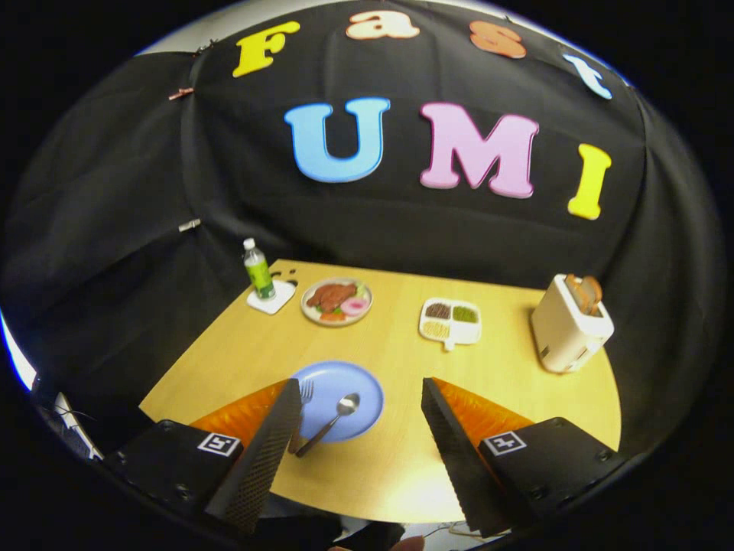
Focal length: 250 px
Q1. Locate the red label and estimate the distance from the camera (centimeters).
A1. Not in frame

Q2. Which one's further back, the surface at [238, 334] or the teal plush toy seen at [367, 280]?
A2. Not in this picture

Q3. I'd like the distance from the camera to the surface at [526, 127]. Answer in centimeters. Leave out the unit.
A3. 50.2

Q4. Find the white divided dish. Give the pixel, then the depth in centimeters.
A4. [450, 320], 62.2 centimetres

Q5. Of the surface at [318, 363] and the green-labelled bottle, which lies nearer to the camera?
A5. surface at [318, 363]

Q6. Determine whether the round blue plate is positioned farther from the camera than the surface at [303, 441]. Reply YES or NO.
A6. YES

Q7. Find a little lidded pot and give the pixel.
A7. Not visible

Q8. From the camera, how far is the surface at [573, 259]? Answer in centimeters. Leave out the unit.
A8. 70.7

